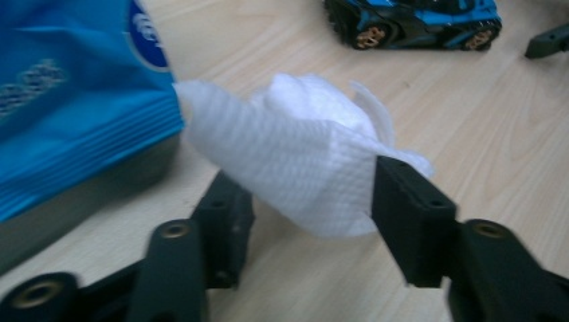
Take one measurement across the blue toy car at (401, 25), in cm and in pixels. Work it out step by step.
True size ≈ 11.8 cm
Opposite edges: (330, 25), (501, 25)
Apparent size = 501 - 330 = 171 px
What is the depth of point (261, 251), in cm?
12.4
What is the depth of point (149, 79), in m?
0.095
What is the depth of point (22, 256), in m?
0.103
